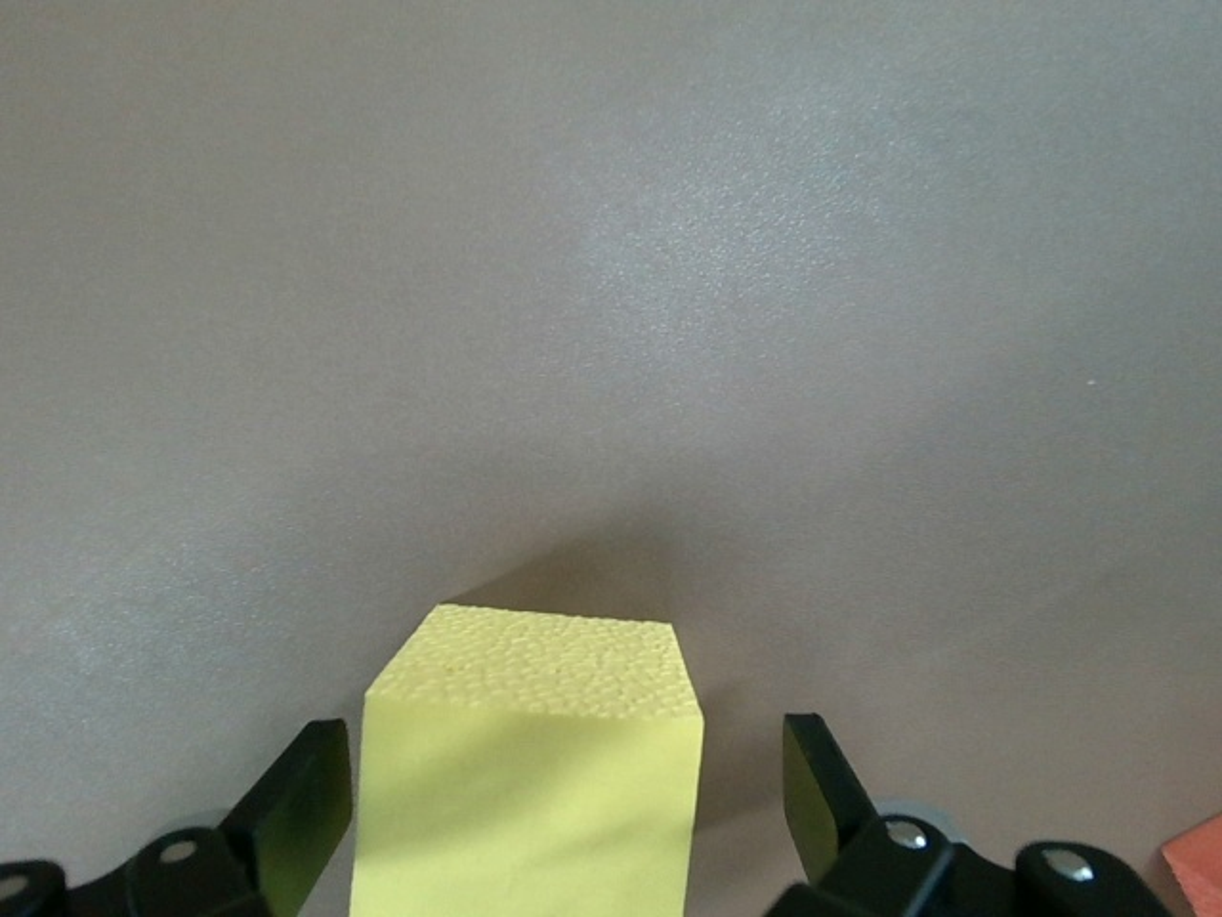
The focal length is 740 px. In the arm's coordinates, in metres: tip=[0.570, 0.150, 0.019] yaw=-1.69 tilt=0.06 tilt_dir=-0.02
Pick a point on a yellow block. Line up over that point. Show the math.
Yellow block: at (531, 740)
Going straight down, the gripper lands at: (566, 730)
Error right in the picture ~ -0.003 m
Error up in the picture ~ 0.015 m
Picture right, in the arm's axes = (cos(yaw), sin(yaw)) = (cos(-1.69), sin(-1.69)) = (-0.119, -0.993)
Picture up, in the arm's axes = (-sin(yaw), cos(yaw)) = (0.993, -0.119)
Move = error right * picture right + error up * picture up = -0.003 * (-0.119, -0.993) + 0.015 * (0.993, -0.119) = (0.015, 0.001) m
Goal = tip + move = (0.570, 0.150) + (0.015, 0.001) = (0.585, 0.151) m
Distance to move = sqrt(0.015**2 + 0.001**2) = 0.015 m
Lined up before the move (within 0.02 m)? 0.015 < 0.02, so yes
